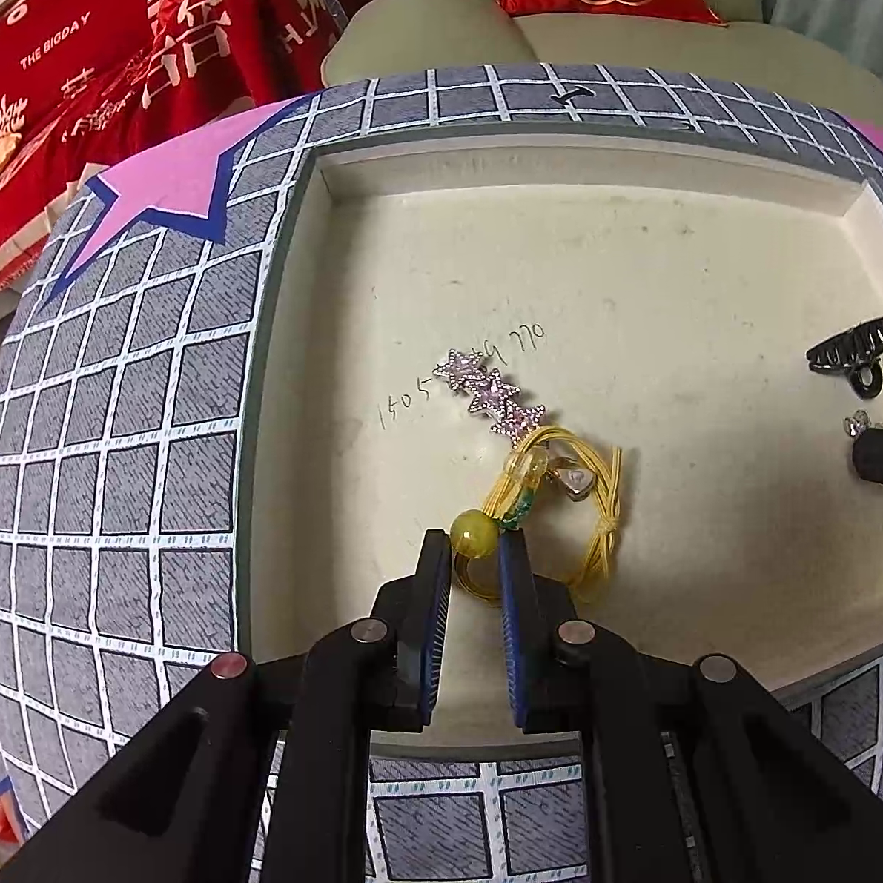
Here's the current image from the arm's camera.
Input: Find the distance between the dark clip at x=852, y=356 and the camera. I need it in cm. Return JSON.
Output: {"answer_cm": 13.2}
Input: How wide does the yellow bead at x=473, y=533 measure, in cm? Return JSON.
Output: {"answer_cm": 1.3}
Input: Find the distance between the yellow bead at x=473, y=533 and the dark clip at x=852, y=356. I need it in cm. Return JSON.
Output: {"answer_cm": 15.8}
